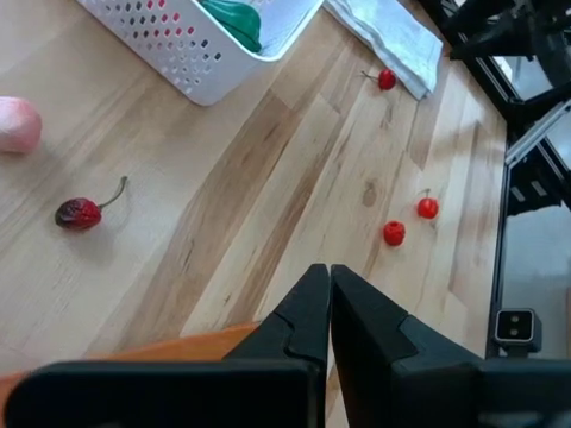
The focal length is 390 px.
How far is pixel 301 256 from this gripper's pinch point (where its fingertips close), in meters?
0.222

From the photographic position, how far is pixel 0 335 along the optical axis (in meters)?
0.199

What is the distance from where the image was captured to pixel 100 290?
232 mm

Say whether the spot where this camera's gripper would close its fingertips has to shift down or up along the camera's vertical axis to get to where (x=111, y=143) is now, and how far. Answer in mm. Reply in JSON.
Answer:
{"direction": "up", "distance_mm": 67}

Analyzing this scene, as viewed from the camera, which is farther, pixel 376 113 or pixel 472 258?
pixel 472 258

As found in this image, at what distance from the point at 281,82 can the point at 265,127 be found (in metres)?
0.058

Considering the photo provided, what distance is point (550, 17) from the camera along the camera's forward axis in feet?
1.185

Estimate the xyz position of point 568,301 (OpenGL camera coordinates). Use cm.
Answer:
(226.7, -70.2, -297.0)

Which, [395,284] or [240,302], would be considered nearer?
[240,302]

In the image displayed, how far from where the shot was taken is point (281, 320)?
0.232 ft

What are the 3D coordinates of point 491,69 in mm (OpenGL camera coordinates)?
(373, 261, -680)

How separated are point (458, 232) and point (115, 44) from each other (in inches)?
17.19

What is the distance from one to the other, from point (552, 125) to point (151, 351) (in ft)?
2.392

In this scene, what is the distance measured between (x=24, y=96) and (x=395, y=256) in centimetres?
34.3

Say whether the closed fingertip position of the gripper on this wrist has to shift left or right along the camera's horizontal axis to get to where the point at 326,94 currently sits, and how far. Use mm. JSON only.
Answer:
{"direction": "right", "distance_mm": 30}

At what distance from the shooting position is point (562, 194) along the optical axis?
30.47 inches

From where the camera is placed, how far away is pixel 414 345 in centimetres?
6.1

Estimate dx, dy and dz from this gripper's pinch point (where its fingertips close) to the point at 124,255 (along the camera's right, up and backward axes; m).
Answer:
(-0.115, -0.006, -0.136)

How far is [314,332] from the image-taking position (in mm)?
66

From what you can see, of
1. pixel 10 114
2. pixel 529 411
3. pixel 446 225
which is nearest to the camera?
pixel 529 411

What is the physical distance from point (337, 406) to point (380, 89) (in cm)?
36.0

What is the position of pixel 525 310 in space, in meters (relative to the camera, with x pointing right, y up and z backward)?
(0.294, -0.119, -0.457)

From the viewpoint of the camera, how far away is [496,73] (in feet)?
2.266

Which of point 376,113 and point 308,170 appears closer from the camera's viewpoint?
point 308,170

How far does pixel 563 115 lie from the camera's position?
64.0 cm

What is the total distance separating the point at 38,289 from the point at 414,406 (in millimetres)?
224

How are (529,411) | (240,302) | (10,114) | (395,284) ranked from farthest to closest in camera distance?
(395,284)
(240,302)
(10,114)
(529,411)
